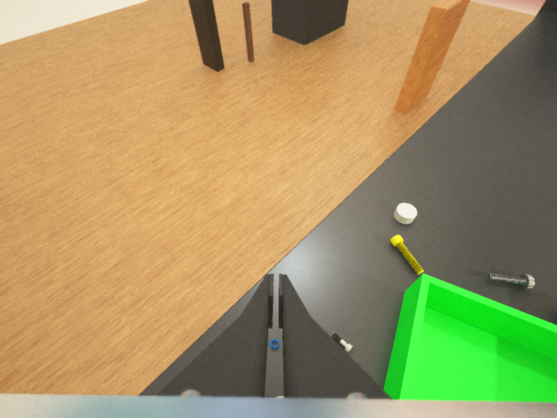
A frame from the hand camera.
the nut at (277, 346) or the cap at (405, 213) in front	The nut.
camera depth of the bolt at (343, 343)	12.3 in.
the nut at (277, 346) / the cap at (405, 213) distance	10.4 in.
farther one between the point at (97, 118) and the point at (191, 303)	The point at (97, 118).
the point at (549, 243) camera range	15.5 in.
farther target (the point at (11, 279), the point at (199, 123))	The point at (199, 123).
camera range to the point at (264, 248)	55.2 in.
